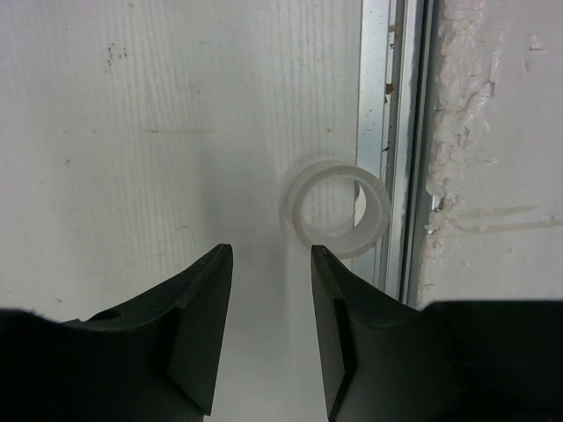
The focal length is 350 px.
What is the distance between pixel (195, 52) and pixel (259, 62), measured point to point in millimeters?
30 millimetres

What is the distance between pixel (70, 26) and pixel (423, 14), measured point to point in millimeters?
164 millimetres

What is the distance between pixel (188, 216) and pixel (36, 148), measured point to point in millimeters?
77 millimetres

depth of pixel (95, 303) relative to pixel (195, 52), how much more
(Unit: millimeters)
28 millimetres

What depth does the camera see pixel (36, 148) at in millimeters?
160 millimetres

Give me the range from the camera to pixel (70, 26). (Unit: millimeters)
148 millimetres

